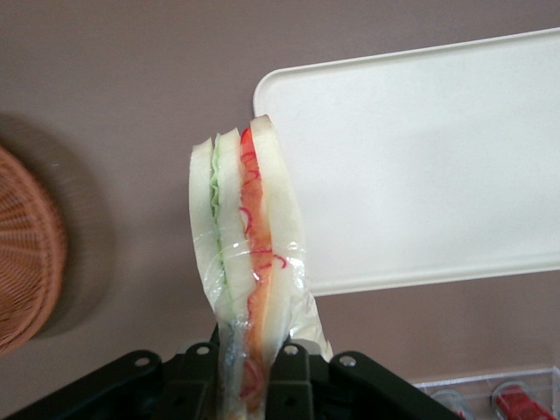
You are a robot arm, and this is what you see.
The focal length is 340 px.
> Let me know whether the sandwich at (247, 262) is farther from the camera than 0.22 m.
no
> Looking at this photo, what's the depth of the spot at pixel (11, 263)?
0.42 m
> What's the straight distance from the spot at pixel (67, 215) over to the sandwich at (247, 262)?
0.38 m
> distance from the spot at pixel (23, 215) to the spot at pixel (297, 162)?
0.34 m
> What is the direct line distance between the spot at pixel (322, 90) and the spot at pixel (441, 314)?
0.31 m
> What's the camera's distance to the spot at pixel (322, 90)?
0.38 m
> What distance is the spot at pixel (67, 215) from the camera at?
0.42 m
